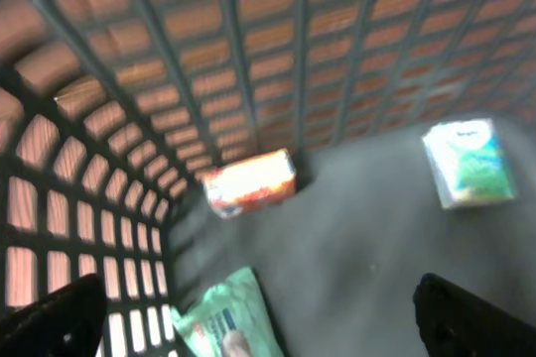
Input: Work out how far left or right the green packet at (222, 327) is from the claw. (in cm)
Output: left: 2.6
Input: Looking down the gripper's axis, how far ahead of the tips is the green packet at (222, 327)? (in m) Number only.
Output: 0.100
